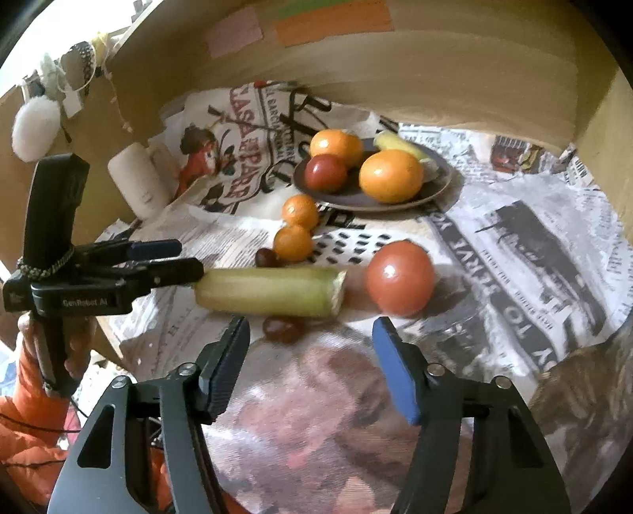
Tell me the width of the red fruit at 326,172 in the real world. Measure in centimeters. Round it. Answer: 5 cm.
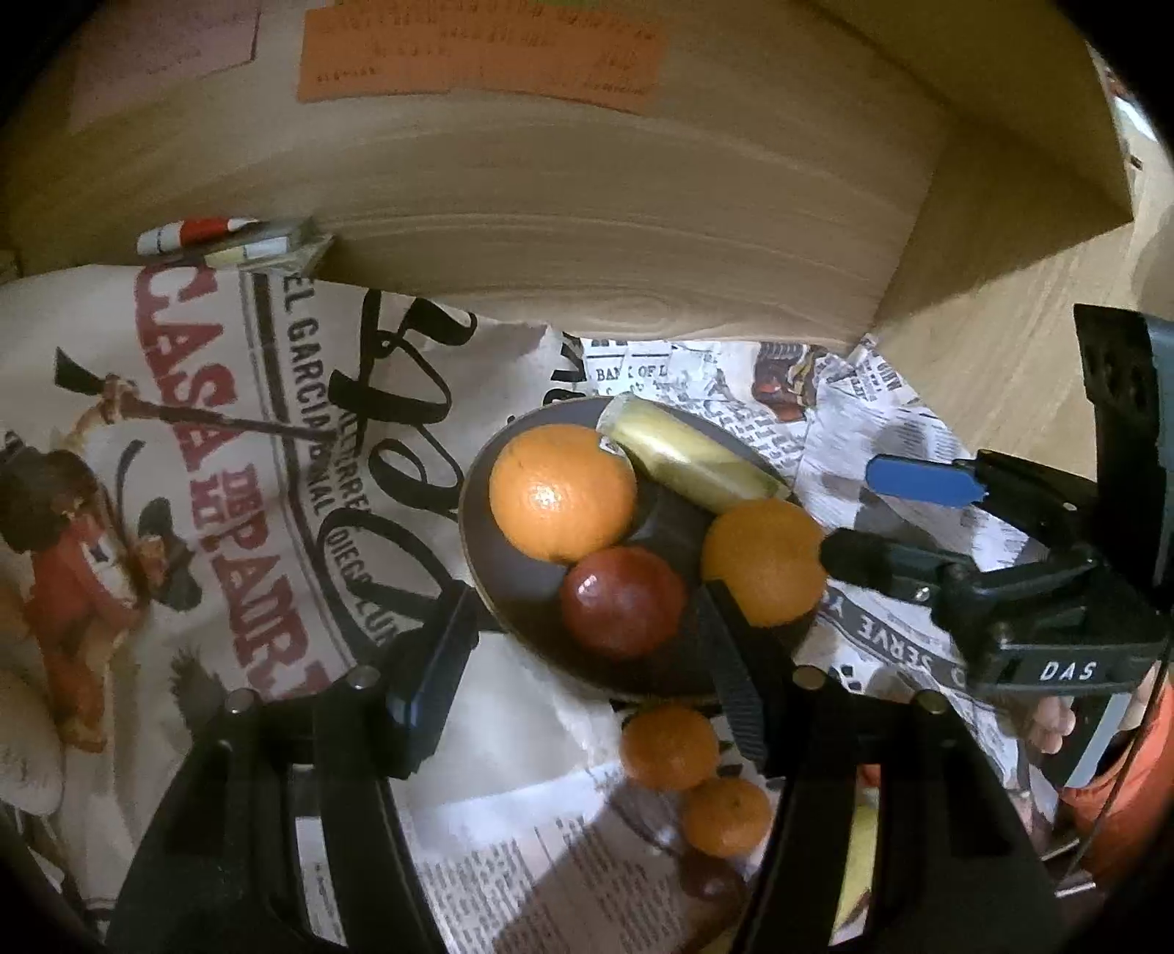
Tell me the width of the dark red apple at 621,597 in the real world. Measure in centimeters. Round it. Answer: 5 cm.
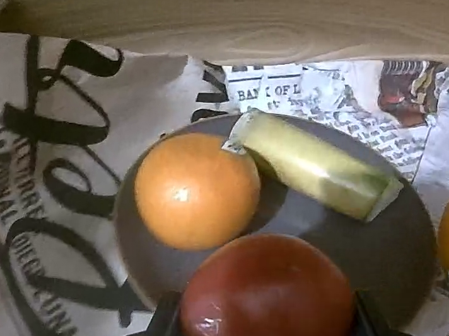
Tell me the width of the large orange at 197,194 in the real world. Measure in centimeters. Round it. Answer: 6 cm.
